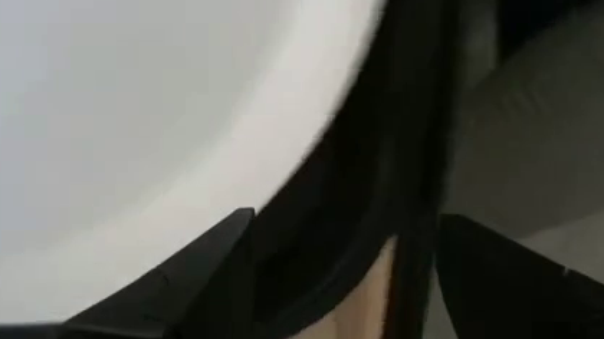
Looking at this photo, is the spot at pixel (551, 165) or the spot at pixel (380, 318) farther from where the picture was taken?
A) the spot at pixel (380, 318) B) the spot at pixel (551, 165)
B) the spot at pixel (551, 165)
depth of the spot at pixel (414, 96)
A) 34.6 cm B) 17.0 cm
B) 17.0 cm
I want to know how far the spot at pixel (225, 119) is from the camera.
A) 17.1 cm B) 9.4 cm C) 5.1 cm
A) 17.1 cm
